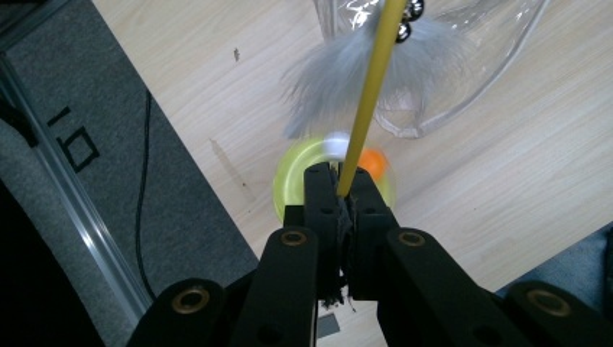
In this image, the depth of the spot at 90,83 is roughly 1070 mm.
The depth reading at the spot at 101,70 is 1065 mm.
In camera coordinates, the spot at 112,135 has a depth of 1062 mm.
